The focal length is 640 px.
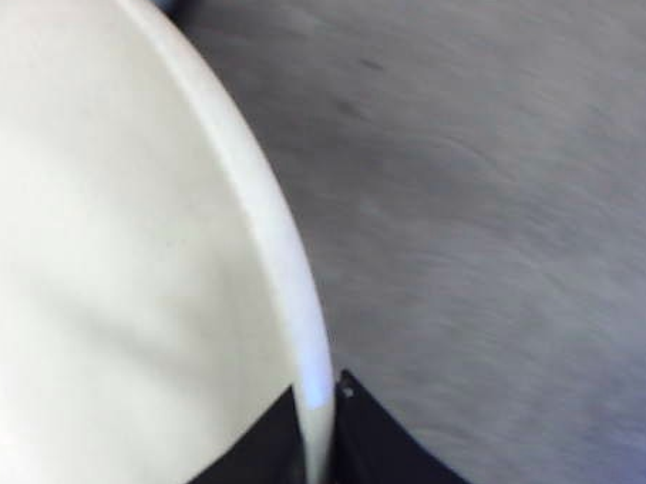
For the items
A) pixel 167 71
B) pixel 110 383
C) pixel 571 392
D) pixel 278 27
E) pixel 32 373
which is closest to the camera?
pixel 167 71

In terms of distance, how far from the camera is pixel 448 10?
1.107 ft

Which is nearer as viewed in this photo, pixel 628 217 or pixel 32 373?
pixel 32 373

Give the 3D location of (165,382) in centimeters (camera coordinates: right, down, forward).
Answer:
(-4.2, 3.7, 17.1)

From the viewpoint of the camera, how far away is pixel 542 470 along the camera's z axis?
0.29m

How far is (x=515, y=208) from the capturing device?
12.29 inches

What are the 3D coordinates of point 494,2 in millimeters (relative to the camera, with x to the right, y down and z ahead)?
(86, -120, 330)

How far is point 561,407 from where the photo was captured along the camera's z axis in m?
0.29

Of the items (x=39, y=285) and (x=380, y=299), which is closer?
(x=39, y=285)

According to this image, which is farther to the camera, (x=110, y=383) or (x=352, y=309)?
(x=352, y=309)

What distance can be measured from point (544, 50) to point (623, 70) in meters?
0.04

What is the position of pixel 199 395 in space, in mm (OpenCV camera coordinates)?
(-31, 39, 163)

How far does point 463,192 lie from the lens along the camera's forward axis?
322mm

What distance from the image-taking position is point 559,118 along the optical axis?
31.0 cm

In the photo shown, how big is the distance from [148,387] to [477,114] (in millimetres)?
220

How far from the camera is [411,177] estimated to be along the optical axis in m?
0.33

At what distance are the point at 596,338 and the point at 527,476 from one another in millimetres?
71

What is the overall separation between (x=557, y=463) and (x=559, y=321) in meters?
0.07

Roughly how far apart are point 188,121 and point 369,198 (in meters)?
0.22

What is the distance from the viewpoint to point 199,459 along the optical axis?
16.4cm

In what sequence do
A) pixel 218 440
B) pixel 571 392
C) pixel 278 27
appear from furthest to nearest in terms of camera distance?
pixel 278 27
pixel 571 392
pixel 218 440

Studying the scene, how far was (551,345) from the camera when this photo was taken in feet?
0.98

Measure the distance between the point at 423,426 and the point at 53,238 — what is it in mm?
202
